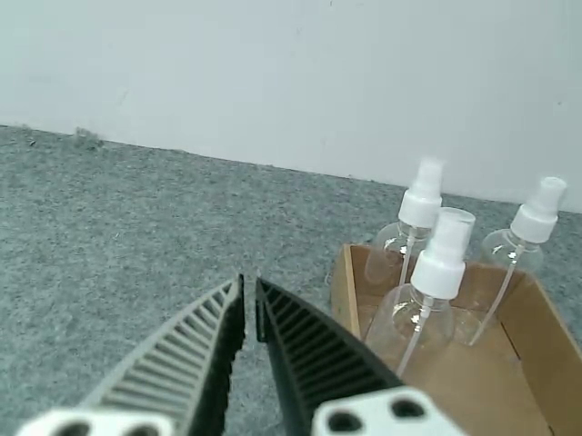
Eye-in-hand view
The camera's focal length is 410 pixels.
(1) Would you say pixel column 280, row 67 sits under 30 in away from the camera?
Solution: yes
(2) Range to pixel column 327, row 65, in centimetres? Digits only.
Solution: 46.7
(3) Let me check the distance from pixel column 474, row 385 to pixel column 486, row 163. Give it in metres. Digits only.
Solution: 0.317
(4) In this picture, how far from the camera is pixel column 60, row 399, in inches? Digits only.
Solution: 10.1
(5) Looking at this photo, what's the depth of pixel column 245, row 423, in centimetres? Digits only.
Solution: 26.6
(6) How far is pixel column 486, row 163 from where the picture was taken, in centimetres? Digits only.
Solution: 54.0
